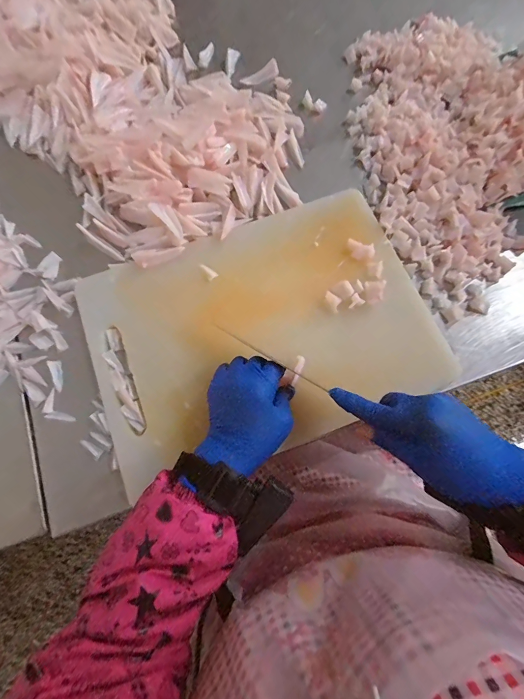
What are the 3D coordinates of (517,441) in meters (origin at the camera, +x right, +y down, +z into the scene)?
(0.874, 0.315, 1.149)

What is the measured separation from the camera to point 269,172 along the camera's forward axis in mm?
450

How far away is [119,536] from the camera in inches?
10.89

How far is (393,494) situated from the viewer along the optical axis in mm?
379

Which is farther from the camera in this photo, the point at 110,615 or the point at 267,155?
the point at 267,155

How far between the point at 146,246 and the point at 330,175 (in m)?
0.27

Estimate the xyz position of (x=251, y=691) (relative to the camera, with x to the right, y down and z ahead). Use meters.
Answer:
(-0.006, 0.192, 0.189)

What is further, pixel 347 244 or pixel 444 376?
pixel 347 244

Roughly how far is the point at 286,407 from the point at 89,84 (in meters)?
0.52

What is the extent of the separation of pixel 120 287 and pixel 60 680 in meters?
0.34

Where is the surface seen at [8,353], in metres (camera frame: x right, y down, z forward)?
(-0.294, 0.004, 0.389)

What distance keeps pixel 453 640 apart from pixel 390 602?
4.1 centimetres

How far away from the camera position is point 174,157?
43.3 centimetres

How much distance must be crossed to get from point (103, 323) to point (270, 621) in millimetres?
331

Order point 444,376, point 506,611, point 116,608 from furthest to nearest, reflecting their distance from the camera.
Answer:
point 444,376
point 116,608
point 506,611

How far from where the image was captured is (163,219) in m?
0.41

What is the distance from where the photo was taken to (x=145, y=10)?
1.713 feet

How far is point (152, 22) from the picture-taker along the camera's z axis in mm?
521

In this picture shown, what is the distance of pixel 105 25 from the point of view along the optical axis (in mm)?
513

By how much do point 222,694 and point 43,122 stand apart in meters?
0.64

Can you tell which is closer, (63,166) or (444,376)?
(444,376)

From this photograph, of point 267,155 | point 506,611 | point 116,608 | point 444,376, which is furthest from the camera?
point 267,155

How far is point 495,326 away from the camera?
399mm
